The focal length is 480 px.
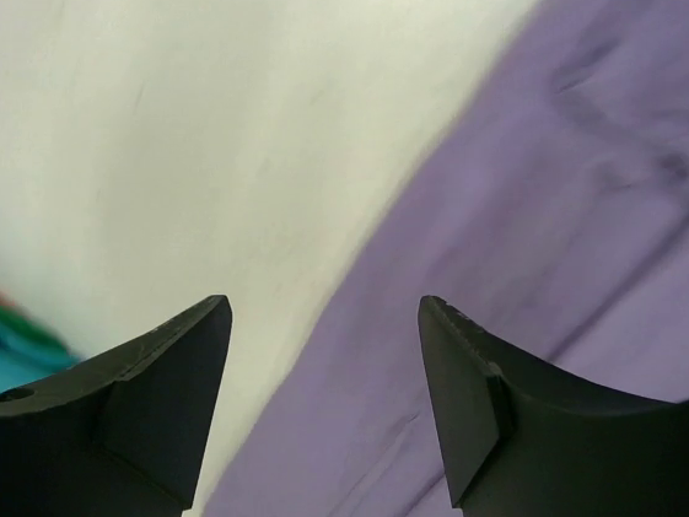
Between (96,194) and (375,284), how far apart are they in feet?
0.627

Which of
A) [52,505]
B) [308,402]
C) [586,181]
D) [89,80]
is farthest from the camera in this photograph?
[308,402]

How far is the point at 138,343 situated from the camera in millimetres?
103

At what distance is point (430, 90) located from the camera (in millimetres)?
240

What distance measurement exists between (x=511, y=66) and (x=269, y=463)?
0.322 m

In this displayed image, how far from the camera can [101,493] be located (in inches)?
2.80

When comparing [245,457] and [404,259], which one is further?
[245,457]

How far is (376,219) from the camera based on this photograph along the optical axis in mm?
273

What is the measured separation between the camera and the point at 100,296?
34.4 cm

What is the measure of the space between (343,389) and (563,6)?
0.828 feet

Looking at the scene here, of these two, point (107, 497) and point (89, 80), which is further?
point (89, 80)

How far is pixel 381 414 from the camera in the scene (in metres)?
0.329

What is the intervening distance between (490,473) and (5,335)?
0.410 meters

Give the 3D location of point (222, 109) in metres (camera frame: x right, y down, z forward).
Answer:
(-0.069, -0.084, 0.268)

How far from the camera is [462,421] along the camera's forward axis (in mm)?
98

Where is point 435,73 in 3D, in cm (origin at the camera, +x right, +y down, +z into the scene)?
(4.5, -9.2, 23.6)

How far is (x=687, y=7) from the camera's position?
0.669 ft

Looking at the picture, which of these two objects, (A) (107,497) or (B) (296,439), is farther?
(B) (296,439)

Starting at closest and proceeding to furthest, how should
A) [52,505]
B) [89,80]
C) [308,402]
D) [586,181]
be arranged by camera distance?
[52,505], [586,181], [89,80], [308,402]

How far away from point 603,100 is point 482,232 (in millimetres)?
86

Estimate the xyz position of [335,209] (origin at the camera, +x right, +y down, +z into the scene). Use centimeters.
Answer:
(-0.5, -2.8, 27.6)

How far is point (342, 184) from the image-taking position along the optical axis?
0.270 metres

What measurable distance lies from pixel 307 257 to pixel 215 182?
0.071 m
